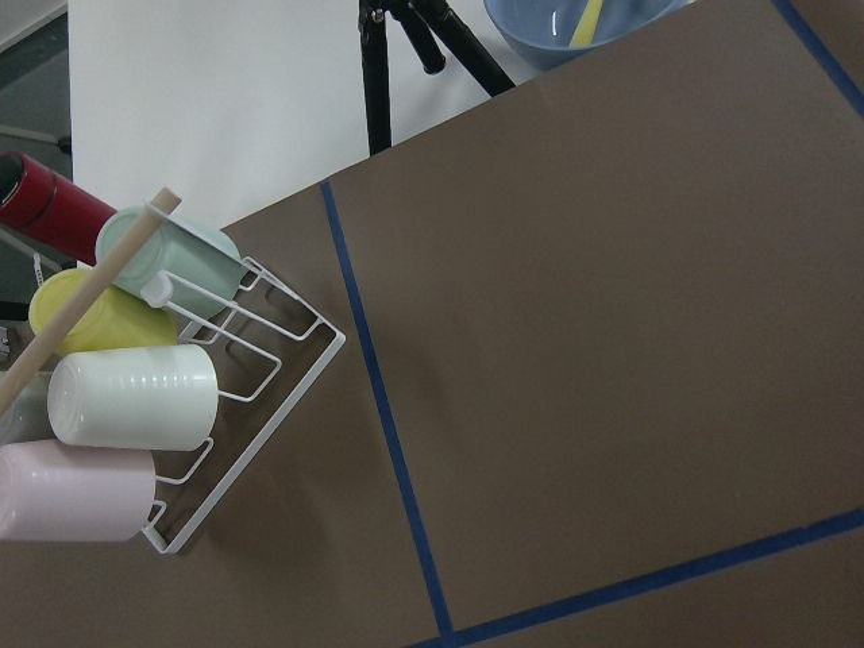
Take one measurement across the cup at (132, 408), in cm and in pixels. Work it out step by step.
Real size: about 6.4 cm
Edges: (132, 348), (132, 447)
Size in the image = 447 - 348 = 99 px
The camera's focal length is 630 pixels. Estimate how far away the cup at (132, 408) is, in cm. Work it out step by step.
Depth = focal length * real size / size in the image = 630 * 6.4 / 99 = 40.7 cm
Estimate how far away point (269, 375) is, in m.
0.52
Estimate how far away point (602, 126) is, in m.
0.50
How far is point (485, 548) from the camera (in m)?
0.43
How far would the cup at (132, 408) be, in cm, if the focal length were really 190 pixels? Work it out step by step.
Depth = focal length * real size / size in the image = 190 * 6.4 / 99 = 12.3 cm
